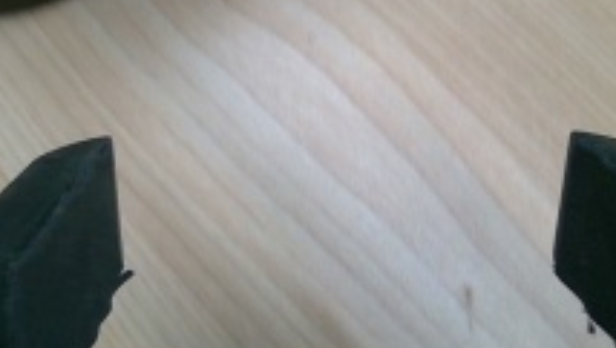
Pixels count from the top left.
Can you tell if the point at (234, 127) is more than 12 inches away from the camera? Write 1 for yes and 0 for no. 0
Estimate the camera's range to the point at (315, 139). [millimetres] 158 millimetres
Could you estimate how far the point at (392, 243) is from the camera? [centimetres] 15.3 centimetres
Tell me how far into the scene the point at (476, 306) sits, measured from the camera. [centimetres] 15.3 centimetres
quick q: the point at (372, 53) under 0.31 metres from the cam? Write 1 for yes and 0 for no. 1
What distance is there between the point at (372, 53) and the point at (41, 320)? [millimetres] 122 millimetres
